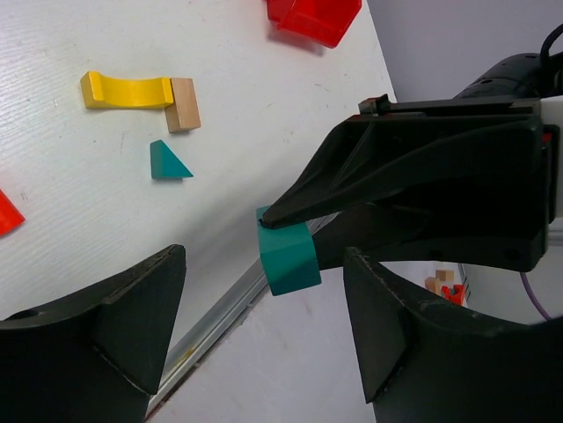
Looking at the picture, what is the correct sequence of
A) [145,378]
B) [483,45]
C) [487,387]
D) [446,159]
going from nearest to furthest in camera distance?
1. [487,387]
2. [145,378]
3. [446,159]
4. [483,45]

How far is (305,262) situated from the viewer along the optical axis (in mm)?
160

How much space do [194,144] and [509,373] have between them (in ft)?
1.22

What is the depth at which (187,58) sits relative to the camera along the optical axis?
378 mm

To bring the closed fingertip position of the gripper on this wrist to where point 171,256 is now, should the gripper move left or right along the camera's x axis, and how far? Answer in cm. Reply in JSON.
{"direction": "left", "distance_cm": 3.4}

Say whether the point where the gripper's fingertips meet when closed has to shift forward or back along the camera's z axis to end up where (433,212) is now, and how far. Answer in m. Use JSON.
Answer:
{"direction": "forward", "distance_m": 0.034}

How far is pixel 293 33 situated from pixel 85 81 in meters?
0.29

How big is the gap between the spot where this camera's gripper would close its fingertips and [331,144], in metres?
0.09

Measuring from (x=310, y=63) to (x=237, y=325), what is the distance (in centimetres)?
39.2

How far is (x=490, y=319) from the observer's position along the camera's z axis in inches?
2.84

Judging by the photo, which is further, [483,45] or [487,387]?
[483,45]

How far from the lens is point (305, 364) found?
0.51 meters

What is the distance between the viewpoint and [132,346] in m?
0.10

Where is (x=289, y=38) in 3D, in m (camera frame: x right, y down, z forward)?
(0.022, -0.253, 0.492)

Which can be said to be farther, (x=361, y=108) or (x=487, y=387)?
(x=361, y=108)

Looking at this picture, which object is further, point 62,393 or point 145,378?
point 145,378

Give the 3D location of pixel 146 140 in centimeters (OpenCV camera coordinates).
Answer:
(-12.9, -7.5, 34.6)

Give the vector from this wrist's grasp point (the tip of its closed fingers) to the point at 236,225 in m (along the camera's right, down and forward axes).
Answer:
(-0.042, -0.004, 0.275)

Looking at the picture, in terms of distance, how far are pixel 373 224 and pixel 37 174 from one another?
0.27 m

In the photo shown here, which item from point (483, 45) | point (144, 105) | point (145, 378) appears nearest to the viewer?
point (145, 378)

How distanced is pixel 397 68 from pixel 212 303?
2.071 feet

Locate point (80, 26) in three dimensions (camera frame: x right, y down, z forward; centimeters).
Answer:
(-17.3, -16.7, 30.3)

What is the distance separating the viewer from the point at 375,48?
661 mm

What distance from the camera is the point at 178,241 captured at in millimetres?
370

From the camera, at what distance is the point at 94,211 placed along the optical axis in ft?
1.02

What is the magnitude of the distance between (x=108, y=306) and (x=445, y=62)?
77.6 cm

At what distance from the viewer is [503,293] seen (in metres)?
0.83
